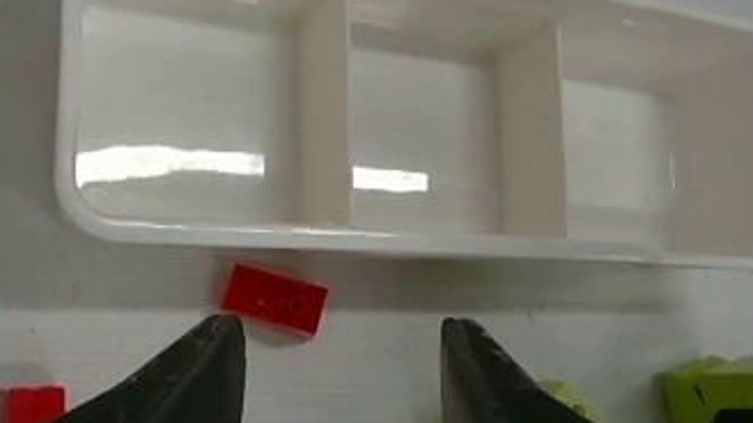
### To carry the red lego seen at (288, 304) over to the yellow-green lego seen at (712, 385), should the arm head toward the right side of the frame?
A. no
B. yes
B

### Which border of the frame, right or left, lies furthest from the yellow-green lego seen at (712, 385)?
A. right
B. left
B

